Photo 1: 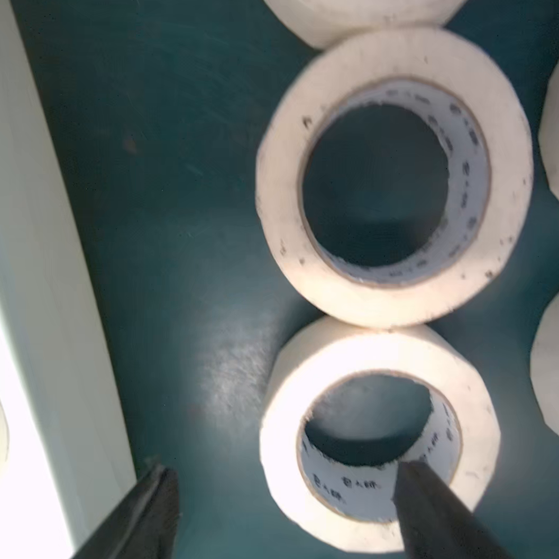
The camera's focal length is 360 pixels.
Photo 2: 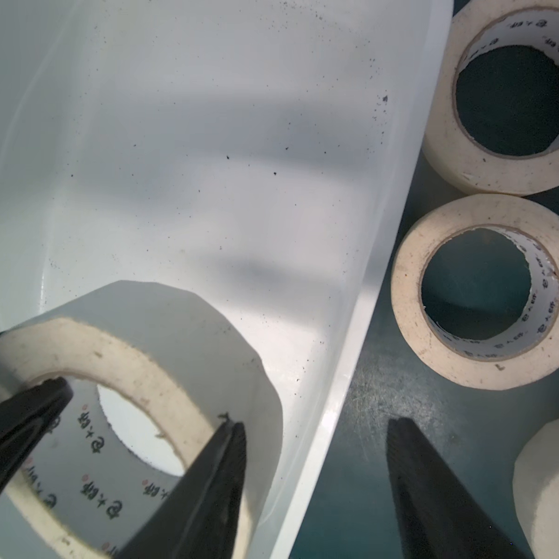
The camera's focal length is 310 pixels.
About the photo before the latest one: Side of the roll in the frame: right.
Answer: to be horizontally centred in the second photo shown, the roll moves left.
